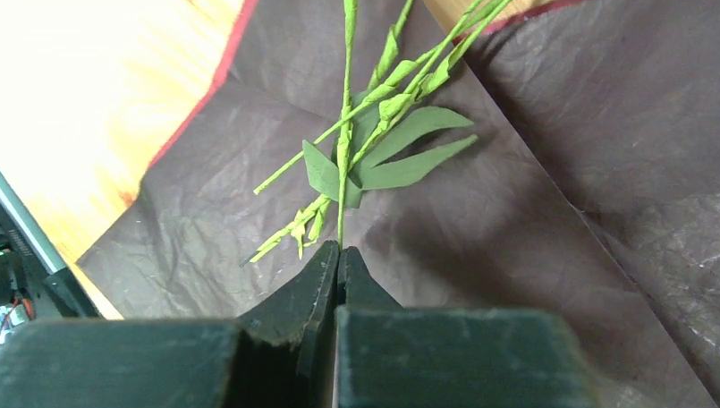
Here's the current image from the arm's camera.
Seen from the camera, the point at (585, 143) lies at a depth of 123 millimeters.
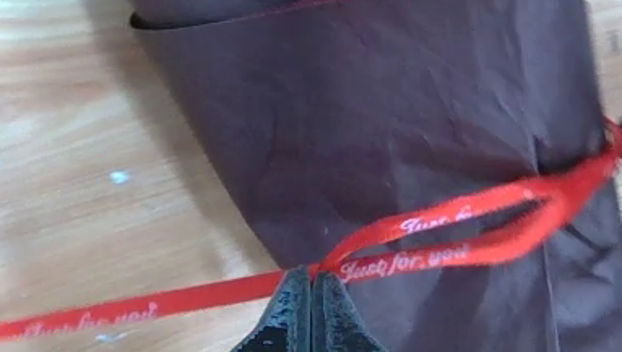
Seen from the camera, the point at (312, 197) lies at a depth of 168 millimeters.
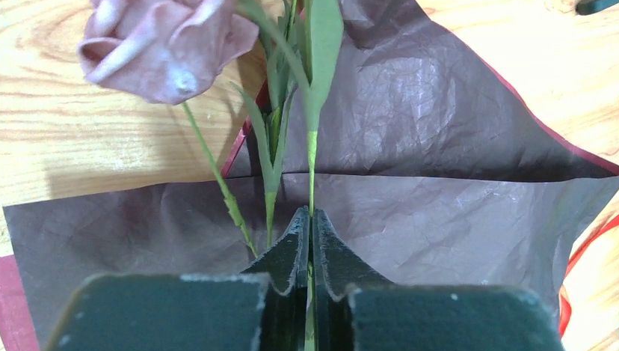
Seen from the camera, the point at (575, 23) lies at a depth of 195 millimeters.
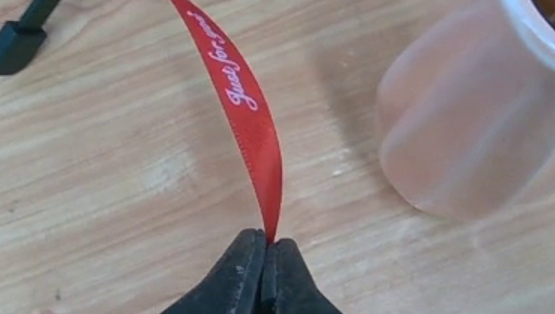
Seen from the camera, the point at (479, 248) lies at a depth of 218 millimeters.
